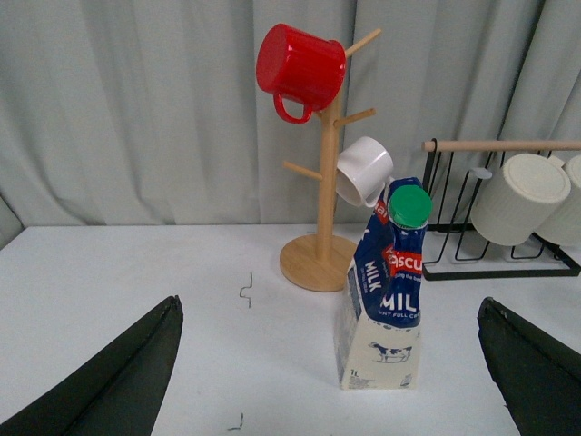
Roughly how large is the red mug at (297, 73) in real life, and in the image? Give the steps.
Real size: about 8.3 cm
Endpoints: (283, 119), (311, 34)
Size in pixels = sqrt((311 - 283)^2 + (119 - 34)^2) = 89 px
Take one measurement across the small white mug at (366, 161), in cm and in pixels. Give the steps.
Real size: about 8.6 cm
Endpoints: (347, 201), (377, 140)
Size in pixels = sqrt((377 - 347)^2 + (201 - 140)^2) = 68 px
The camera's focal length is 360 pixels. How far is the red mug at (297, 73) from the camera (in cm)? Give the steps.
Distance = focal length * real size / size in pixels = 360 * 8.3 / 89 = 33.6 cm
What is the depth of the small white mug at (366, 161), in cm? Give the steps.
Distance = focal length * real size / size in pixels = 360 * 8.6 / 68 = 45.5 cm
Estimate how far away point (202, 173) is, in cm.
54.2
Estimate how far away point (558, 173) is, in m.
0.413
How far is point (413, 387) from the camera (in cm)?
35.7
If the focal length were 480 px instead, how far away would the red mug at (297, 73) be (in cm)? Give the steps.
Distance = focal length * real size / size in pixels = 480 * 8.3 / 89 = 44.8 cm
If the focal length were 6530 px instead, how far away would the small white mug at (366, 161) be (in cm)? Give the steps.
Distance = focal length * real size / size in pixels = 6530 * 8.6 / 68 = 825.9 cm
